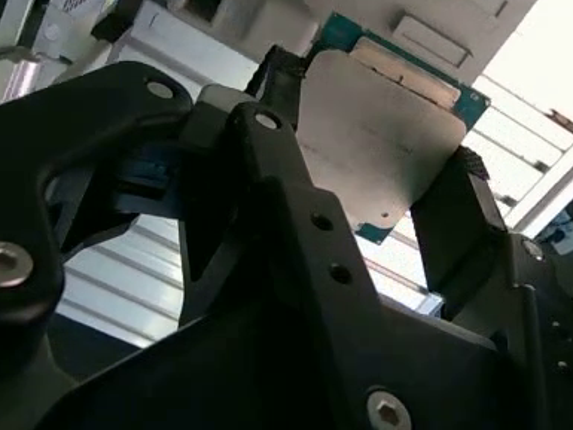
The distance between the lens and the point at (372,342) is 7.3 cm.
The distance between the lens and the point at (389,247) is 51.8 cm.
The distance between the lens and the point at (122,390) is 6.5 cm.
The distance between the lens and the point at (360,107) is 14.1 cm.
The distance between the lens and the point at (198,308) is 10.1 cm.
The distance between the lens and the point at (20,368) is 6.6 cm.
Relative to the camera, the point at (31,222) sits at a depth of 7.2 cm.
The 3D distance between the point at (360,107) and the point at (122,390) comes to 9.5 cm.
